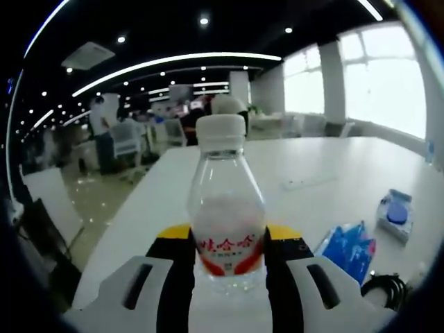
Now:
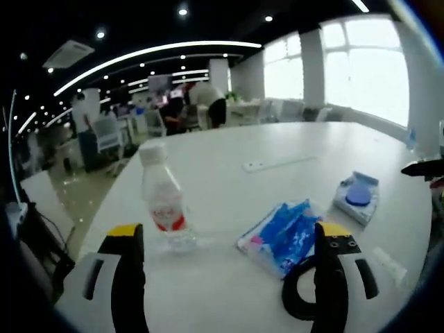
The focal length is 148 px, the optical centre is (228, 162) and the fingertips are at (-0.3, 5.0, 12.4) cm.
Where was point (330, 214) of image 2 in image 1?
[375, 233]
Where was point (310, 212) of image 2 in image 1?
[365, 235]
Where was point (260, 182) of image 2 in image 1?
[302, 201]
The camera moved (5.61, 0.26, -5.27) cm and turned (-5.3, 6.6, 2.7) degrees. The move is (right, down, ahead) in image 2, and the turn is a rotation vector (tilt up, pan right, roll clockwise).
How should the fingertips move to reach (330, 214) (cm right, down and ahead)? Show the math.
Same point in image 1: (375, 233)
Lens distortion: too large to triangulate
Estimated depth ~ 24.4 cm
Right of the camera ~ 21.6 cm
Down from the camera ~ 10.8 cm
Offset = (right, down, depth) - fingertips = (21.6, 10.8, 24.4) - (-0.3, 5.0, 12.4) = (21.9, 5.8, 12.0) cm
Between the fingers? no
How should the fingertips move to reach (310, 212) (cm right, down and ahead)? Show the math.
Same point in image 1: (365, 235)
Lens distortion: too large to triangulate
Estimated depth ~ 22.3 cm
Right of the camera ~ 14.6 cm
Down from the camera ~ 8.9 cm
Offset = (right, down, depth) - fingertips = (14.6, 8.9, 22.3) - (-0.3, 5.0, 12.4) = (14.9, 3.9, 9.9) cm
Between the fingers? no
